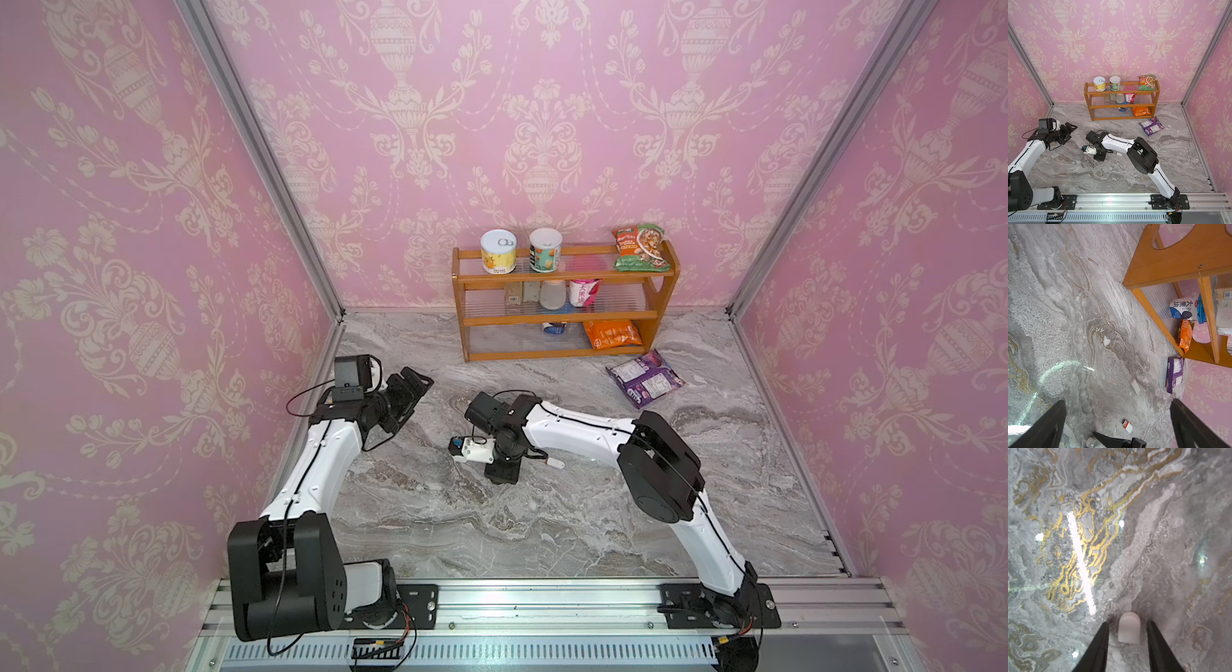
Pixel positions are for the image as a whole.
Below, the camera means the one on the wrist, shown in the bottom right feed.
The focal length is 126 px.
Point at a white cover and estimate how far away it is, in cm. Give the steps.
Location: (1129, 628)
Edge pixels: (1118, 626), (1141, 628)
Apparent size = √((1141 - 1118)² + (628 - 626)²) = 23 px
Actual size ≈ 1.6 cm
Depth = focal length · actual size / apparent size = 126 · 1.6 / 23 = 8.8 cm
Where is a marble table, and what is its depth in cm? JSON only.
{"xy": [1219, 544], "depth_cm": 7.9}
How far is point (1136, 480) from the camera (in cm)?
7.4
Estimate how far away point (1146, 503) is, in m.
0.077
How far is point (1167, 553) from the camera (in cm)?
8.2
